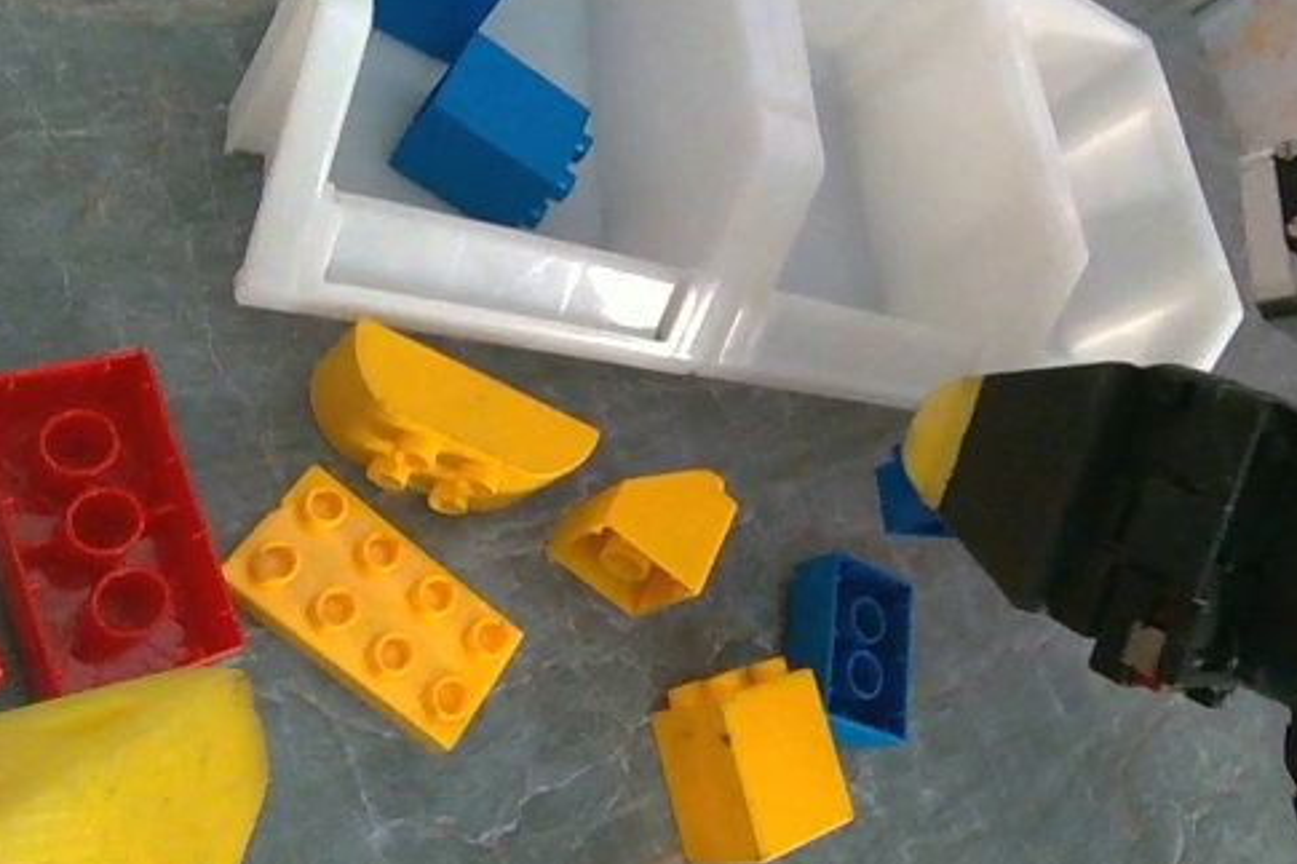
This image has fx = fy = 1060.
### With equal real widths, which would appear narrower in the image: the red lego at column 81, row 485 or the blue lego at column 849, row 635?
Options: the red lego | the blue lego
the blue lego

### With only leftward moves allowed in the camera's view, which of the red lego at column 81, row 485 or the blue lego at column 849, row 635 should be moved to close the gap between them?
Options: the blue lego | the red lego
the blue lego

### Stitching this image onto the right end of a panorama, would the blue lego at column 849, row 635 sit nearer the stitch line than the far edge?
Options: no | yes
no

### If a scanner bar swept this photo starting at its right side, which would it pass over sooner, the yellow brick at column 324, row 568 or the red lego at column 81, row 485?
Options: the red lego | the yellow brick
the yellow brick

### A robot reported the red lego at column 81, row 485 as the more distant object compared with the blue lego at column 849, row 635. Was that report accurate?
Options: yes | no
no

